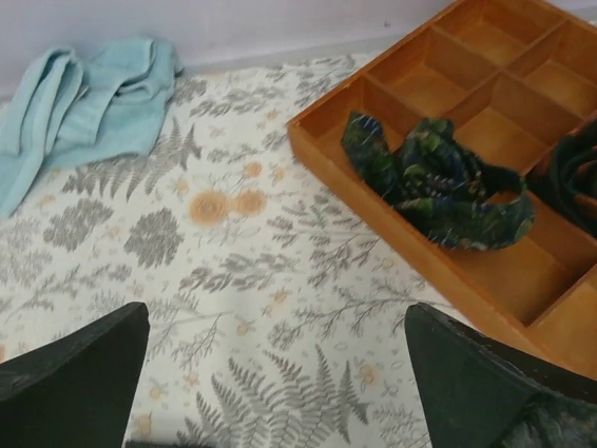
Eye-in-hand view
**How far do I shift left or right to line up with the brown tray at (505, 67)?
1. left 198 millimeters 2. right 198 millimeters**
2. right 198 millimeters

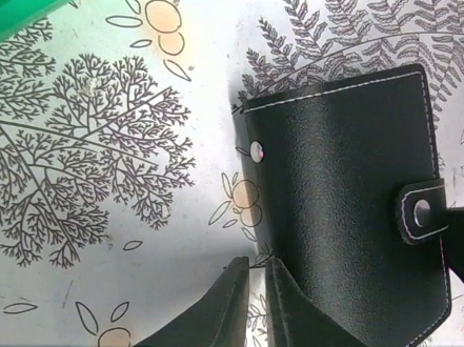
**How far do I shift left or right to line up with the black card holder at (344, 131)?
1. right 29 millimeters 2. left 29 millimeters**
1. right 29 millimeters

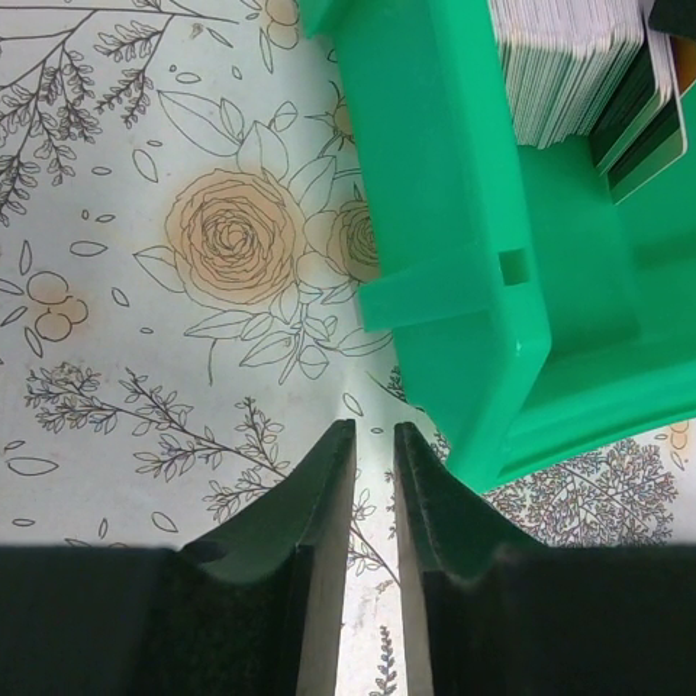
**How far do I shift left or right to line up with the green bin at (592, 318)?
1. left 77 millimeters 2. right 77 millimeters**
2. right 77 millimeters

